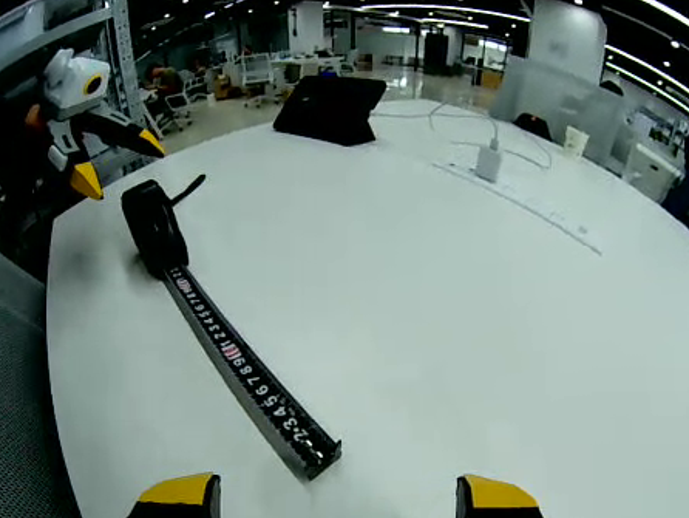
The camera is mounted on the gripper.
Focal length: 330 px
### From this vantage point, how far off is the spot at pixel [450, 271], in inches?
11.2

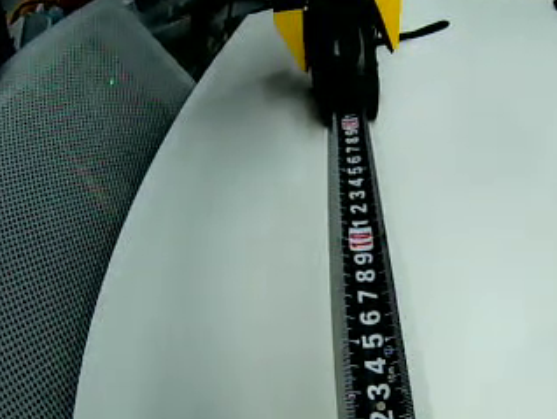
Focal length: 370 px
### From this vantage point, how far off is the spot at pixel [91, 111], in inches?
11.8

